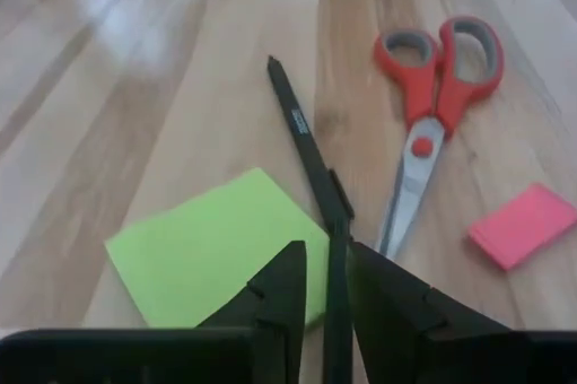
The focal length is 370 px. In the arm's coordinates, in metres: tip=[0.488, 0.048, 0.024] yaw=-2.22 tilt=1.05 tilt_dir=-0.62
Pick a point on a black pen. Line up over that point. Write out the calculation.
Black pen: at (308, 145)
Spot straight below the gripper: (327, 298)
Gap right in the image ≈ -0.005 m
Gap up in the image ≈ 0.081 m
Image right, in the arm's axes = (cos(yaw), sin(yaw)) = (cos(-2.22), sin(-2.22)) = (-0.605, -0.797)
Image up, in the arm's axes = (-sin(yaw), cos(yaw)) = (0.797, -0.605)
Move = gap right × image right + gap up × image up = -0.005 × (-0.605, -0.797) + 0.081 × (0.797, -0.605) = (0.068, -0.045) m
Goal = tip + move = (0.488, 0.048) + (0.068, -0.045) = (0.556, 0.003) m
Length of the move = √(0.068² + (-0.045)²) = 0.082 m
Lined up to begin with (within 0.02 m)? 0.082 ≥ 0.02, so no
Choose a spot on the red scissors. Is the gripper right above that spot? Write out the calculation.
Red scissors: at (434, 99)
Spot straight below the gripper: (327, 298)
Gap right in the image ≈ 0.064 m
Gap up in the image ≈ 0.109 m
Image right, in the arm's axes = (cos(yaw), sin(yaw)) = (cos(-2.22), sin(-2.22)) = (-0.605, -0.797)
Image up, in the arm's axes = (-sin(yaw), cos(yaw)) = (0.797, -0.605)
Move = gap right × image right + gap up × image up = 0.064 × (-0.605, -0.797) + 0.109 × (0.797, -0.605) = (0.048, -0.117) m
Goal = tip + move = (0.488, 0.048) + (0.048, -0.117) = (0.536, -0.069) m
Length of the move = √(0.048² + (-0.117)²) = 0.126 m
Lined up (within 0.02 m)? 0.126 ≥ 0.02, so no
